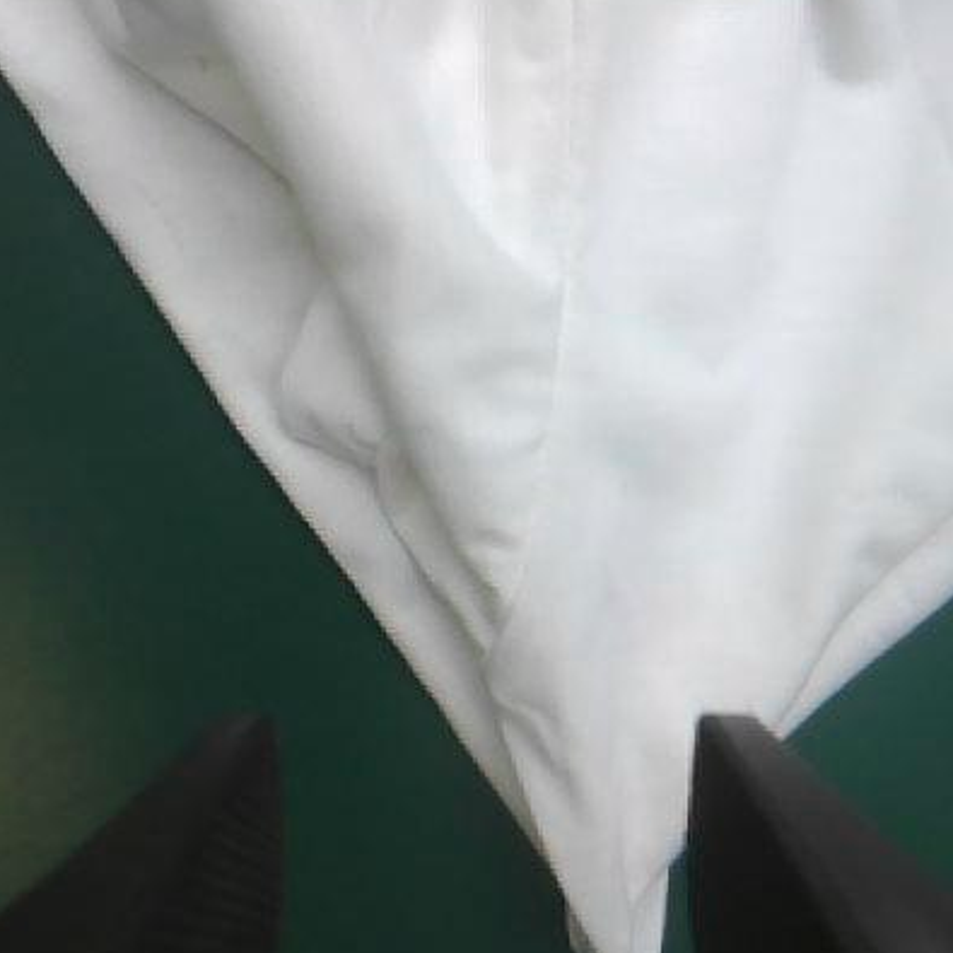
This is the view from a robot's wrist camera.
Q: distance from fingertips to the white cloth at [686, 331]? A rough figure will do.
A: 6 inches from the fingertips.
